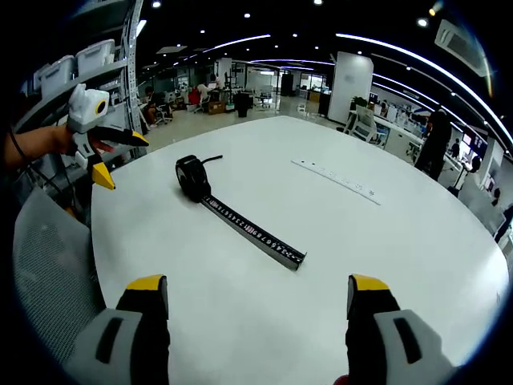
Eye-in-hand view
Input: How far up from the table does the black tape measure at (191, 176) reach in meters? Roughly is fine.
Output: 0.08 m.
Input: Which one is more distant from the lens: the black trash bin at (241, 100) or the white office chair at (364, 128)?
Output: The black trash bin.
